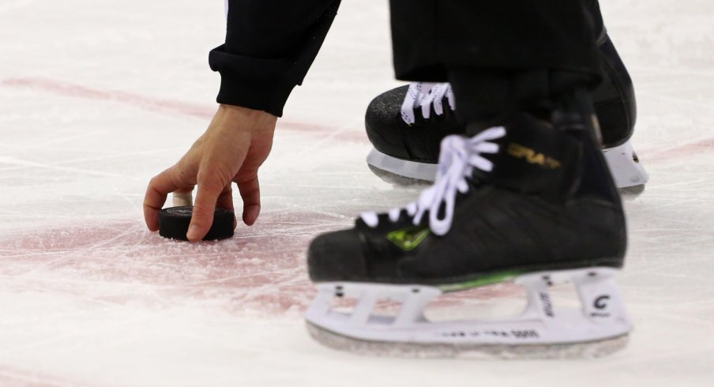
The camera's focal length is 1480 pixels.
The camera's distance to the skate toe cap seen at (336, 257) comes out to 1.23 m.
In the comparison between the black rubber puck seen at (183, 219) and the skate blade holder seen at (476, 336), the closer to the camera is the skate blade holder.
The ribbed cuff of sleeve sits 1.59 m from the camera.
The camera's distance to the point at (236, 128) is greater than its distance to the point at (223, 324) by 0.30 m.
